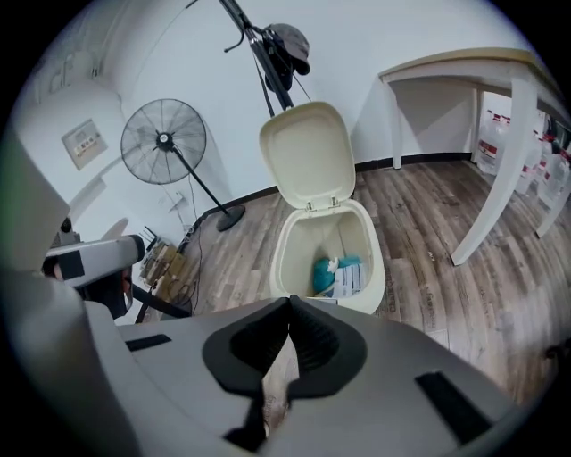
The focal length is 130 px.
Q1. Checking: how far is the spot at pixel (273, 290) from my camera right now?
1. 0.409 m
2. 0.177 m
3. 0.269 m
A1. 3.

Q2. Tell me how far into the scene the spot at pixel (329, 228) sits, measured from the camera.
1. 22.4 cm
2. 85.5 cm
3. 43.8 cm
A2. 3.

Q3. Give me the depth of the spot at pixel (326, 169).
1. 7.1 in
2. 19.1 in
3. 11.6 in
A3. 3.

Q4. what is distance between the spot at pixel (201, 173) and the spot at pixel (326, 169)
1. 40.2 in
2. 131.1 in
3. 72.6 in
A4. 3.

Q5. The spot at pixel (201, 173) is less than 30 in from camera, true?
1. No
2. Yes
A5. 1.

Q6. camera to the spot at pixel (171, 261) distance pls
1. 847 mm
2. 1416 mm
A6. 2.

